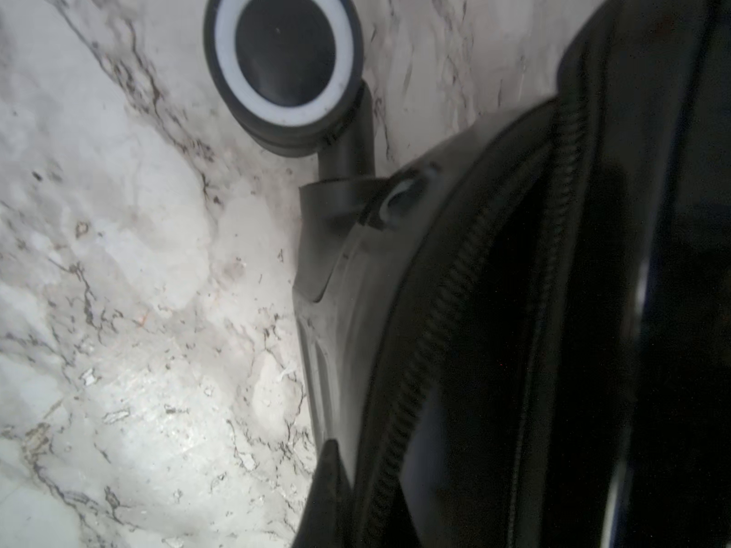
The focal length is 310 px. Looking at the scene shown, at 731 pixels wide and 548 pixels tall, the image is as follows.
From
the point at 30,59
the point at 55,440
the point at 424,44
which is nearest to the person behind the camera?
the point at 30,59

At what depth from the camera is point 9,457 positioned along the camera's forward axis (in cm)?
12.6

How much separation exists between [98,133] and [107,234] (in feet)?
0.128

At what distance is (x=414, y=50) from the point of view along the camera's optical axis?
178 millimetres

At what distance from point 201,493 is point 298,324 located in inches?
4.30

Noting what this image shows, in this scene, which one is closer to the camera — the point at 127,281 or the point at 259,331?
the point at 127,281

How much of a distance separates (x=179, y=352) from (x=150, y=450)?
0.053 metres

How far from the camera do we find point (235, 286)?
157 millimetres

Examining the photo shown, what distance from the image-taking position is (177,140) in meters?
0.133

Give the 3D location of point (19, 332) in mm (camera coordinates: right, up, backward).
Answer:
(-147, -23, -119)

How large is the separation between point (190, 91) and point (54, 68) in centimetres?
4.7

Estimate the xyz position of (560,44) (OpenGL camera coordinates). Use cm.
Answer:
(13.7, 15.2, -22.9)

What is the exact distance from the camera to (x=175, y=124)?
0.432 ft

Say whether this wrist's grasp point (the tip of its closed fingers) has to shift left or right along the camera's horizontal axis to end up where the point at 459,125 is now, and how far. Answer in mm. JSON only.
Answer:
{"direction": "right", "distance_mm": 66}

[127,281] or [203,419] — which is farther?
[203,419]

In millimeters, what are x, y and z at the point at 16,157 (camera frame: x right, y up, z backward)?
(-135, 42, -110)

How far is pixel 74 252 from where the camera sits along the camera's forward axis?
0.123m

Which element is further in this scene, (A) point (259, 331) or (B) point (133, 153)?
(A) point (259, 331)

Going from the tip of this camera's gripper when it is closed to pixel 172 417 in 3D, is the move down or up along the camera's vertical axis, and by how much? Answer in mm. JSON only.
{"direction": "down", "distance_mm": 19}

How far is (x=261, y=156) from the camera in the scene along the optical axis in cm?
15.1

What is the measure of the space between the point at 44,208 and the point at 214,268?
0.223 ft

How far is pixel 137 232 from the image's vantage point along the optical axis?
0.132 metres

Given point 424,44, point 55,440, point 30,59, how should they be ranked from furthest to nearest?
1. point 424,44
2. point 55,440
3. point 30,59

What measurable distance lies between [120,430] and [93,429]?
1.1 cm

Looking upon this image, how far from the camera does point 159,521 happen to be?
164mm

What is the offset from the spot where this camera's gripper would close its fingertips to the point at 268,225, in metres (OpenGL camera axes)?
(-0.045, 0.075, -0.065)

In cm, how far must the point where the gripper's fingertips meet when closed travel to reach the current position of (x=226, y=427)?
10.9
